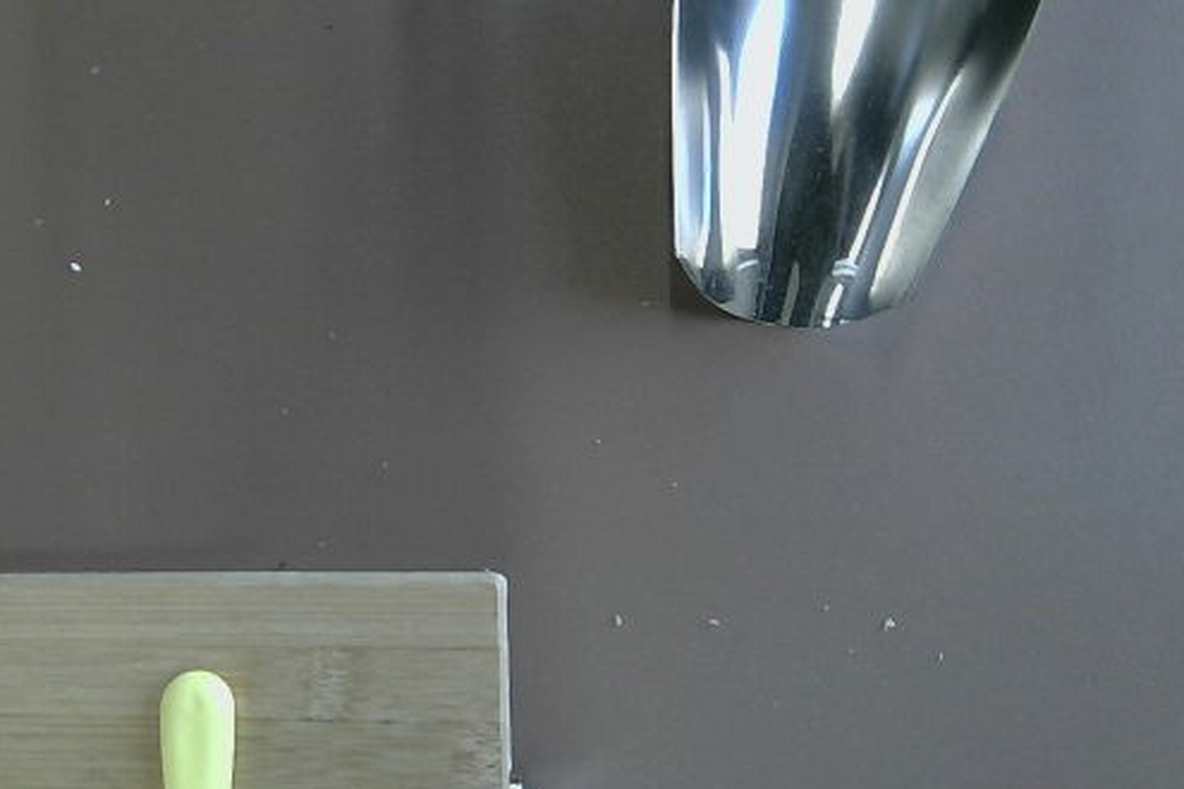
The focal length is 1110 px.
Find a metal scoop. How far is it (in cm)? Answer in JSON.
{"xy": [850, 53], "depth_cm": 31.3}
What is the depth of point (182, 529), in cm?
35.6
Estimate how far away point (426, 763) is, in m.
0.33
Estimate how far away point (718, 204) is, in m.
0.32
